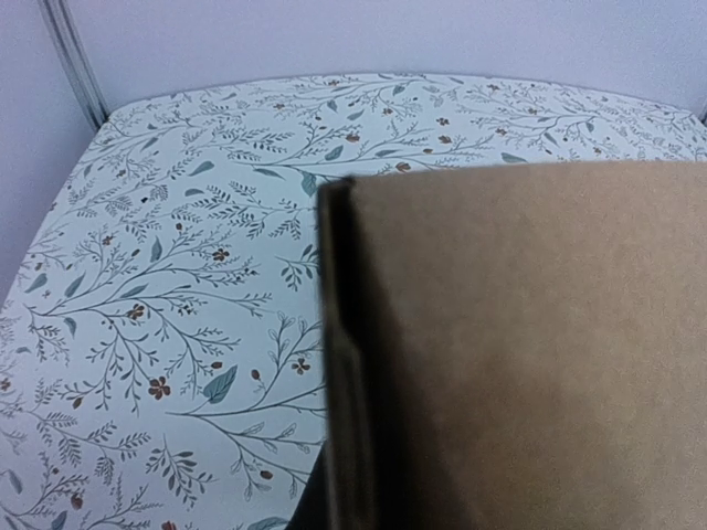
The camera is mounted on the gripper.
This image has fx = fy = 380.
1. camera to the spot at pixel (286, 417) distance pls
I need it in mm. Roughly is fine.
The spot at pixel (286, 417) sits 234 mm from the camera.
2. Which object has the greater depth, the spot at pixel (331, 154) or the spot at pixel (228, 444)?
Out of the spot at pixel (331, 154) and the spot at pixel (228, 444), the one further from the camera is the spot at pixel (331, 154).
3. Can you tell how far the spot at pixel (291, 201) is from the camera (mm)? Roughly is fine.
The distance between the lens and the spot at pixel (291, 201) is 355 mm.
